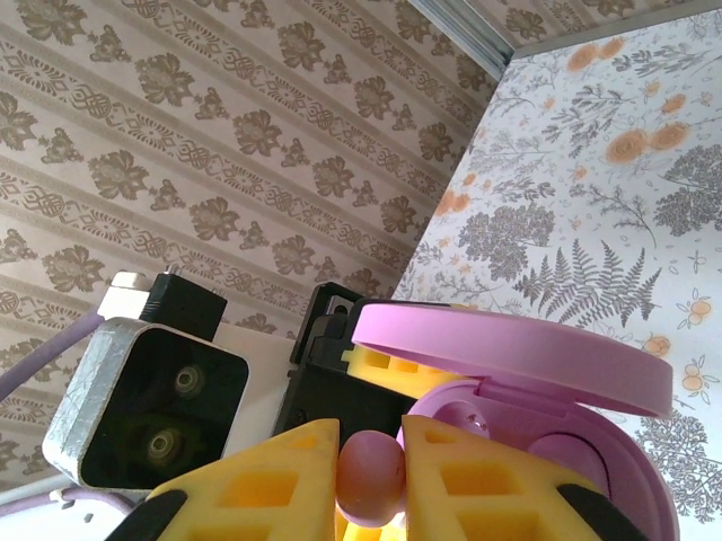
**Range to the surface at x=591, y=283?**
That's 17.3 inches.

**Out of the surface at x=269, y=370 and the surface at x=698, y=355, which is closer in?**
That's the surface at x=269, y=370.

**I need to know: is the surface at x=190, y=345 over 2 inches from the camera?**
Yes

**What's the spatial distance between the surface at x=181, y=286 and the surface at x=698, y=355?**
Somewhere around 15.1 inches.

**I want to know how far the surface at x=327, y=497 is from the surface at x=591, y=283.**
I'd say 17.4 inches.

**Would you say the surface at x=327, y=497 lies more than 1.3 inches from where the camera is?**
Yes

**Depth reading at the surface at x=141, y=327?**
It's 4.5 inches away.

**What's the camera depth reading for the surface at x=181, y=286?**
I'd say 5.3 inches.

